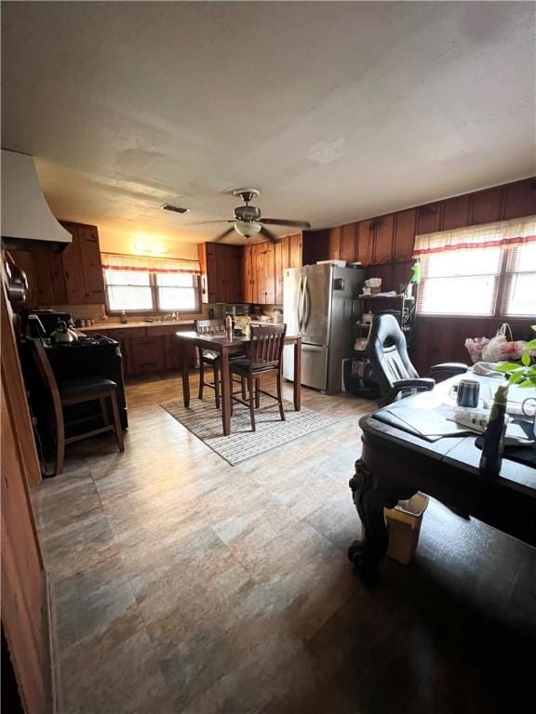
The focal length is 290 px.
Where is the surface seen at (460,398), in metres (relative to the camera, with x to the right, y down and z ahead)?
(0.86, 0.19, 1.29)

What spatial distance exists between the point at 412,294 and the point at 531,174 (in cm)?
143

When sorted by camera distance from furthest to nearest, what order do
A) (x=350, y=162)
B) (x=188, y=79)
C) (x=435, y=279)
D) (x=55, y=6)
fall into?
(x=435, y=279), (x=350, y=162), (x=188, y=79), (x=55, y=6)

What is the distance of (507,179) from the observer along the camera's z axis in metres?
2.69

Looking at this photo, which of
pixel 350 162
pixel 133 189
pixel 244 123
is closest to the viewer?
pixel 244 123

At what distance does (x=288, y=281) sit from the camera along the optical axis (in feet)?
14.0

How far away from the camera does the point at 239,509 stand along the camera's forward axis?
1.77 m

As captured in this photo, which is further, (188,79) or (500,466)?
(188,79)

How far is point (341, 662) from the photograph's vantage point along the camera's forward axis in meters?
1.03

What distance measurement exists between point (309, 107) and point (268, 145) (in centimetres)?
48

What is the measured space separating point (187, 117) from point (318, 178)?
4.29 ft

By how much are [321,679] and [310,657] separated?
2.7 inches

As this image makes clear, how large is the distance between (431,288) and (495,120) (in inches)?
72.2

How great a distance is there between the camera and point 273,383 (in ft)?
14.2

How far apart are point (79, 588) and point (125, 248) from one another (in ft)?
15.8

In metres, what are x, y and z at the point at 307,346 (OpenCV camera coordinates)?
(0.56, -0.15, 4.05)

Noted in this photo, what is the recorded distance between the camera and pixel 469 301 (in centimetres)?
313

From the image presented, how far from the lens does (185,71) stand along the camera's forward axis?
138cm

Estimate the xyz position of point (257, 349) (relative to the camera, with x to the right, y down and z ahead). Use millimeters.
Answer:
(-103, -76, 2770)

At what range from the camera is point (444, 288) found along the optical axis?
3.31 meters

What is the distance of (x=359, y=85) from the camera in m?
1.48

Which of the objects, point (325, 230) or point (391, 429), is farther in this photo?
point (325, 230)

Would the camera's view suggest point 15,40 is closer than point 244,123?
Yes
